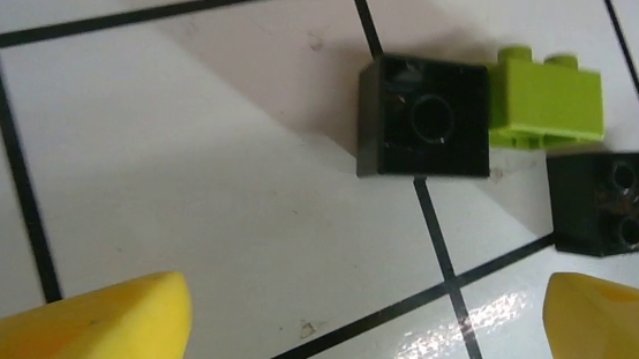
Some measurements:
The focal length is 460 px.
How far across, left or right, is the lime brick at [546, 98] from the jaws? Reply in plain English. -> Something like 0.048 m right.
How far left or right should I steer the arm to line up with the black brick at [425, 118]? Reply in plain English. -> Around 0.016 m right.
For the gripper to line up with the black brick at [425, 118], what vertical move in the gripper's own frame is needed? Reply in plain English. -> 0.021 m up in the tool frame.
For pointing straight at the lime brick at [546, 98], is the needed shift up or down in the camera frame? Reply in plain English. -> Looks like up.
What advance is still needed to bring the fingertips level with the lime brick at [546, 98]? Reply in plain English. -> 0.043 m ahead.
